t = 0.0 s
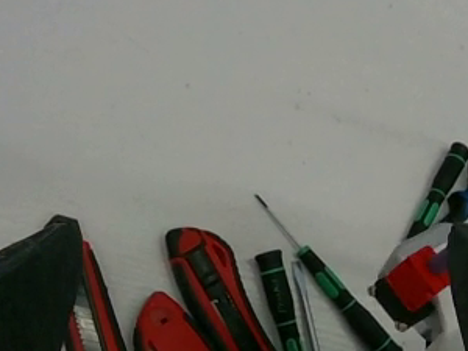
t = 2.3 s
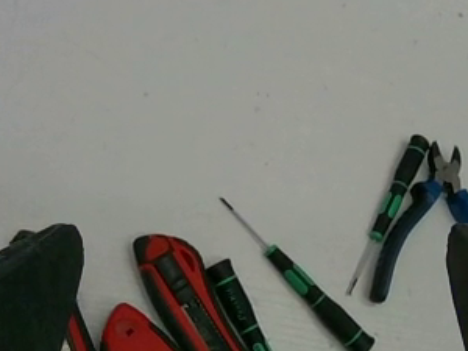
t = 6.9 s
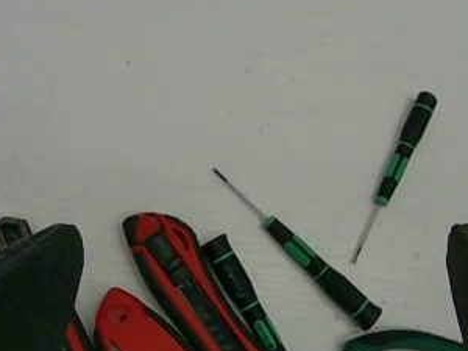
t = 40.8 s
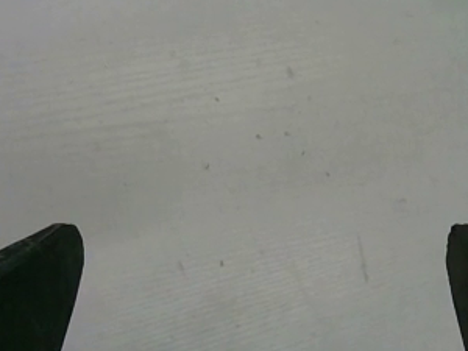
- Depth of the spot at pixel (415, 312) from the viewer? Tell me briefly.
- Approximately 384 mm.
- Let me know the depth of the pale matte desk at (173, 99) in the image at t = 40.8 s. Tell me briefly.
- Somewhere near 348 mm.
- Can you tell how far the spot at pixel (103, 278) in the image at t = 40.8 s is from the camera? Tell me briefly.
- 331 mm.
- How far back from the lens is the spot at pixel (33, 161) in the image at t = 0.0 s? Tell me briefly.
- Approximately 392 mm.
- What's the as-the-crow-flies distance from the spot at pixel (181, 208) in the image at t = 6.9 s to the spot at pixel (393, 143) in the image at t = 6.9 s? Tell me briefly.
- I'd say 168 mm.
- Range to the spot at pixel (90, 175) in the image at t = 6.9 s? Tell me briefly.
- 387 mm from the camera.
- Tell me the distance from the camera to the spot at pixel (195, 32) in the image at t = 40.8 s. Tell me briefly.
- About 354 mm from the camera.
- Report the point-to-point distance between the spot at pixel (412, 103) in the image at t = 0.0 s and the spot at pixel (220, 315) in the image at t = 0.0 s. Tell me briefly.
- Around 237 mm.
